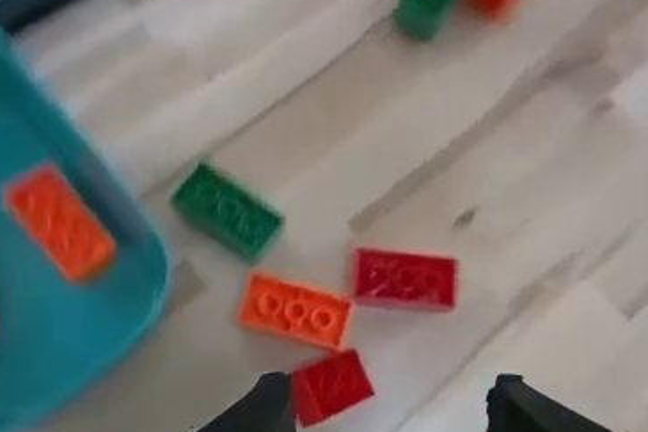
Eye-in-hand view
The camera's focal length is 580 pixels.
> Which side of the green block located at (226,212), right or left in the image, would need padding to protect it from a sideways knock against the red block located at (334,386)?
right
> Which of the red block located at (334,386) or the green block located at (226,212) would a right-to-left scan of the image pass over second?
the green block
